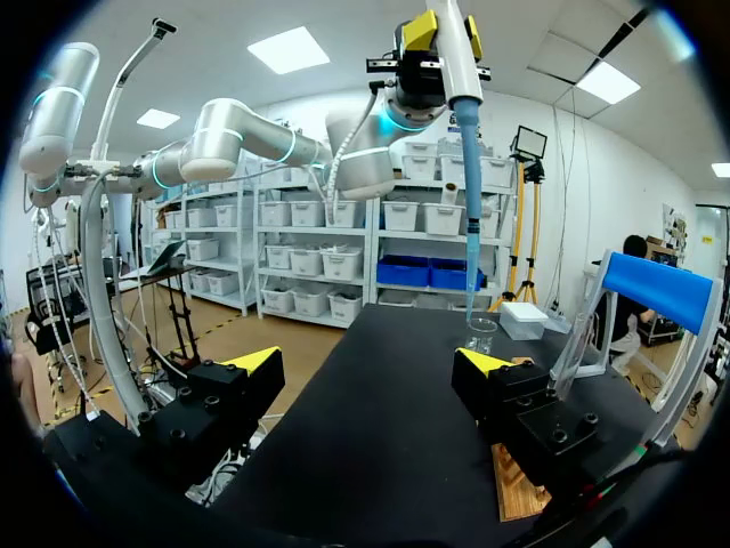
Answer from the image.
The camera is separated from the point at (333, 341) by 6.6 feet.
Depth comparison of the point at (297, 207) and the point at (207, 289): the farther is the point at (207, 289).
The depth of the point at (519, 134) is 4.2 feet.
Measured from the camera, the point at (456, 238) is 5.9 feet away.
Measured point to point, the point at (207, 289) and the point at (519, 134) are 12.1 feet apart.
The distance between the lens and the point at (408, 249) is 8.0 feet.
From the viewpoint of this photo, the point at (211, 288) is 8.5 feet away.
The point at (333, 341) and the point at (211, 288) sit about 6.0 feet from each other.
